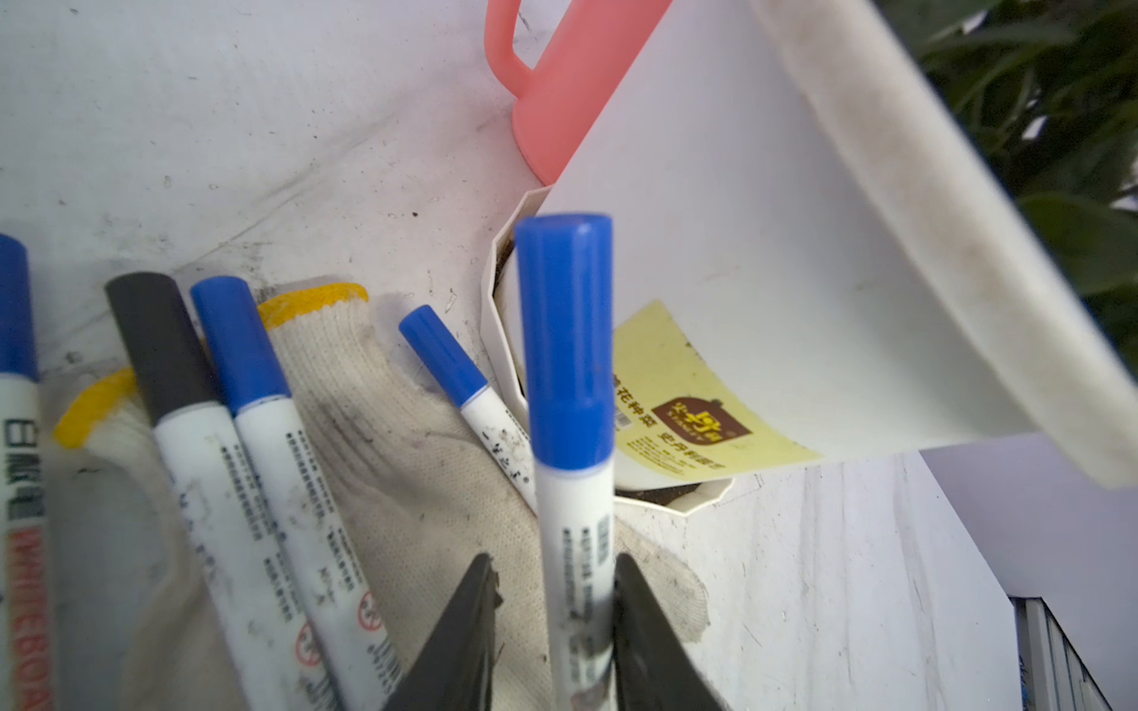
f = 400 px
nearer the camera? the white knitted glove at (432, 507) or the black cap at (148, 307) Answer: black cap
